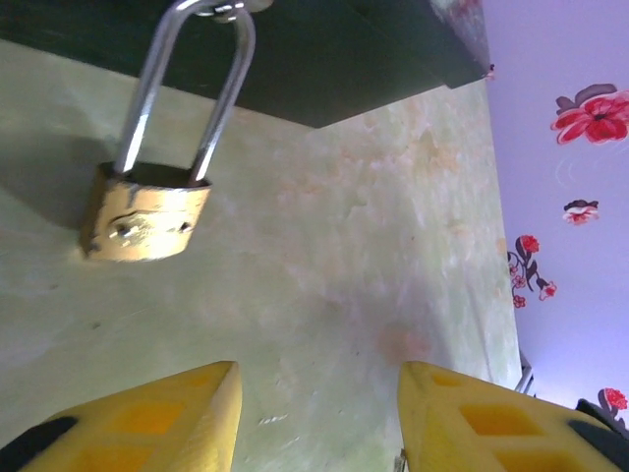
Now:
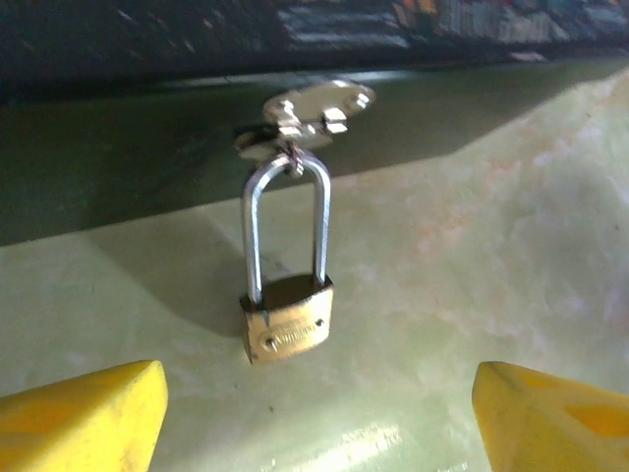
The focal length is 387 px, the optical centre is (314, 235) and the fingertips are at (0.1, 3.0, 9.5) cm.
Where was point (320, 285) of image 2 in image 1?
[198, 182]
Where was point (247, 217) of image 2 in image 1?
[158, 43]
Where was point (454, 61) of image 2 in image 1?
out of view
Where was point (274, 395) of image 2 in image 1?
[104, 310]
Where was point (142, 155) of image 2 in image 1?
out of view
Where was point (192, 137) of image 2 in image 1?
out of view
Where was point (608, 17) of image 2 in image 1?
[471, 30]
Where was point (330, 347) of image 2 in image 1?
[181, 270]
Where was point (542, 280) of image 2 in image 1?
[363, 262]
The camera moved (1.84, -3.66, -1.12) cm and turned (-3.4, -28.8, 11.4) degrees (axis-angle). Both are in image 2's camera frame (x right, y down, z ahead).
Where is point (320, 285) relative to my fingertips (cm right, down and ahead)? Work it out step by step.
In image 1: (198, 182)
Lens distortion: small
Corrected for the turn = (198, 182) rotated by (3.4, 28.8, -11.4) degrees = (385, 164)
Parallax in y = 164 - 285 = -121 px
Pixels from centre = 164 - 235 = -71 px
Depth = (focal length * move down - pixels from centre * move ahead) / parallax = (387 * (-3.66) - (-71) * (-1.12)) / (-121) = (-1416.42 - 79.52) / (-121) = -1495.94 / (-121) = 12.4 cm
Right of the camera = (x - centre x) * depth / focal length = (320 - 314) * 12.4 / 387 = 0.2 cm
Down from the camera = (y - centre y) * depth / focal length = (285 - 235) * 12.4 / 387 = 1.6 cm
From the fingertips = (right, down, depth) - fingertips = (0.2, 1.6, 12.4) - (0.1, 3.0, 9.5) = (0.1, -1.4, 2.9) cm
Between the fingers? no
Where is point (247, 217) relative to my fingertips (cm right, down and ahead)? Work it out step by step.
In image 1: (158, 43)
Lens distortion: small
Corrected for the turn = (158, 43) rotated by (3.4, 28.8, -11.4) degrees = (323, 46)
Parallax in y = 46 - 217 = -171 px
Pixels from centre = 46 - 235 = -189 px
Depth = (focal length * move down - pixels from centre * move ahead) / parallax = (387 * (-3.66) - (-189) * (-1.12)) / (-171) = (-1416.42 - 211.68) / (-171) = -1628.1 / (-171) = 9.5 cm
Right of the camera = (x - centre x) * depth / focal length = (247 - 314) * 9.5 / 387 = -1.6 cm
Down from the camera = (y - centre y) * depth / focal length = (217 - 235) * 9.5 / 387 = -0.4 cm
From the fingertips = (right, down, depth) - fingertips = (-1.6, -0.4, 9.5) - (0.1, 3.0, 9.5) = (-1.7, -3.4, 0.0) cm
Between the fingers? no
